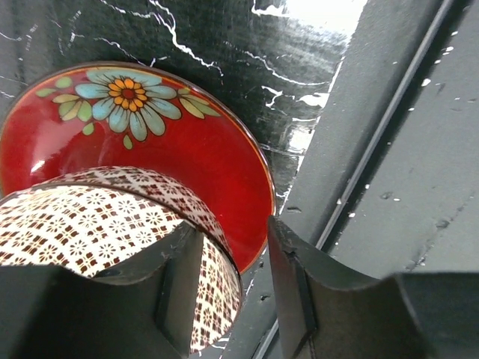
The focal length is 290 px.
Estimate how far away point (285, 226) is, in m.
0.12
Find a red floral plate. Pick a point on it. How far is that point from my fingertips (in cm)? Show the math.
Where the fingertips would meet: at (236, 220), depth ≈ 14.9 cm
Red floral plate: at (99, 114), depth ≈ 15.0 cm
Forward = object depth - fingertip depth = 15.0 - 14.9 = 0.1 cm
Right of the fingertips ≈ -7.1 cm
Down from the fingertips ≈ -5.5 cm
Straight-line distance = sqrt(forward^2 + right^2 + down^2) = sqrt(0.1^2 + (-7.1)^2 + (-5.5)^2) = 9.0 cm
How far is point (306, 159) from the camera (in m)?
0.17
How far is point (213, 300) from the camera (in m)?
0.16
